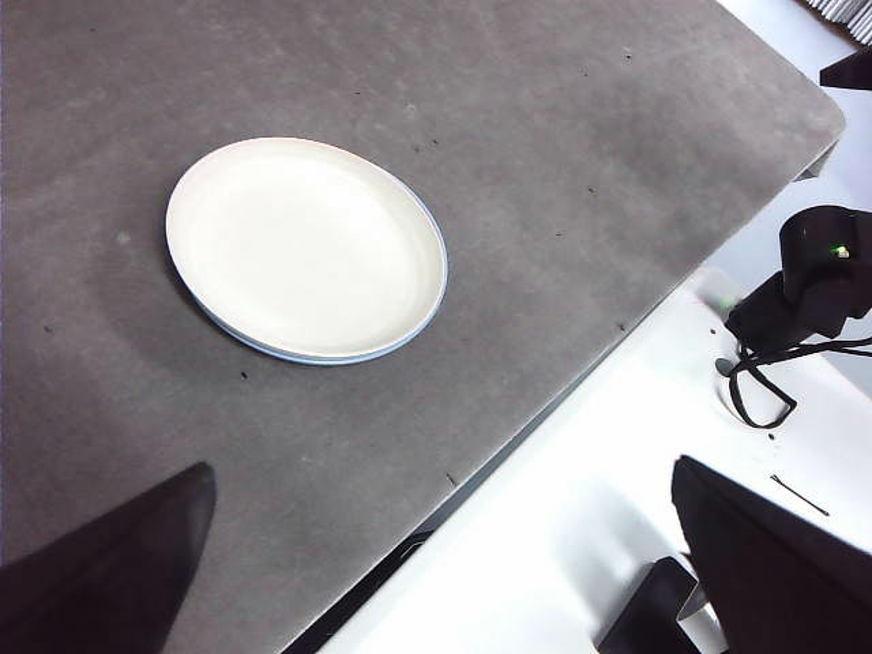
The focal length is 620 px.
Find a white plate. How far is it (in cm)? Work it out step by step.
Location: (329, 357)
Endpoints: (171, 198), (439, 305)
Span in pixels = √((439 − 171)² + (305 − 198)²) = 289 px
True span ≈ 21.4 cm
Distance from the camera = focal length × true span ÷ span in pixels = 620 × 21.4 ÷ 289 = 45.9 cm
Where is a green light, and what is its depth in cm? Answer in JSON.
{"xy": [841, 252], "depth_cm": 46.8}
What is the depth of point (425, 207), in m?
0.549
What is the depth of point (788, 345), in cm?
53.5
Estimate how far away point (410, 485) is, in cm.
41.8
